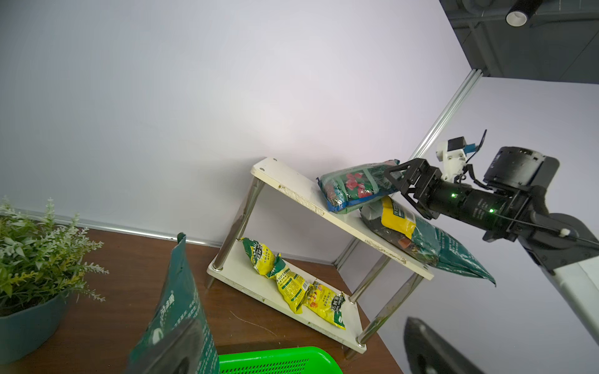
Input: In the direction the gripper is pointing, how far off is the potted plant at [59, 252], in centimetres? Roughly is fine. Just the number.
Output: 17
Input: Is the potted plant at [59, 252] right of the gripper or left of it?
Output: left
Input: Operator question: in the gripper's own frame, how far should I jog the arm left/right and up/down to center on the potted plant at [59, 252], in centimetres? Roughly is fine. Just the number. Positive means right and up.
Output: [-33, -10]
